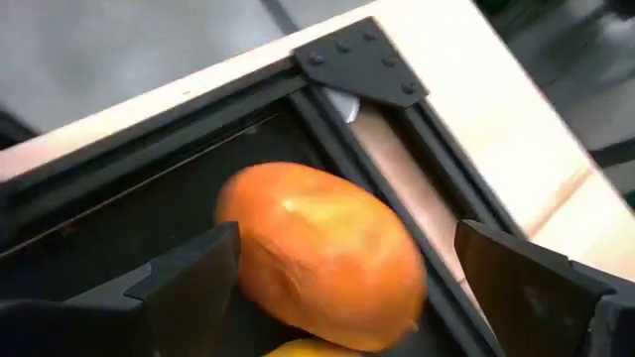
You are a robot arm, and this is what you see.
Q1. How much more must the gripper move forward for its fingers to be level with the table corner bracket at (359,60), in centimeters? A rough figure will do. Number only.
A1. 11

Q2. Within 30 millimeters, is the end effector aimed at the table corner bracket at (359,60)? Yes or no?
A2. no

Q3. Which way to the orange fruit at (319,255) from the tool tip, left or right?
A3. left

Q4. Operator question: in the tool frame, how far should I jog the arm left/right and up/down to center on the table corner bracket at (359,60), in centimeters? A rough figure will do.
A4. right 1 / up 5

